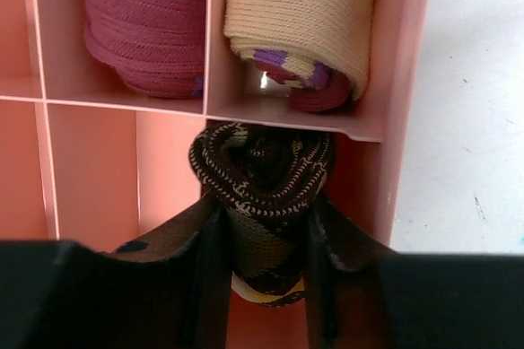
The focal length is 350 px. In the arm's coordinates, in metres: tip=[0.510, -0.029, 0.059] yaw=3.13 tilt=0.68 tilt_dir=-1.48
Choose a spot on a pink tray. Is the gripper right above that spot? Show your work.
Pink tray: at (94, 169)
Spot straight below the gripper: (271, 183)
Error right in the picture ≈ -0.087 m
Error up in the picture ≈ 0.001 m
Picture right, in the arm's axes = (cos(yaw), sin(yaw)) = (cos(3.13), sin(3.13)) = (-1.000, 0.012)
Picture up, in the arm's axes = (-sin(yaw), cos(yaw)) = (-0.012, -1.000)
Move = error right × picture right + error up × picture up = -0.087 × (-1.000, 0.012) + 0.001 × (-0.012, -1.000) = (0.087, -0.002) m
Target = tip + move = (0.510, -0.029) + (0.087, -0.002) = (0.597, -0.031) m
Length of the move = √(0.087² + (-0.002)²) = 0.087 m
Lined up (within 0.02 m)? 0.087 ≥ 0.02, so no
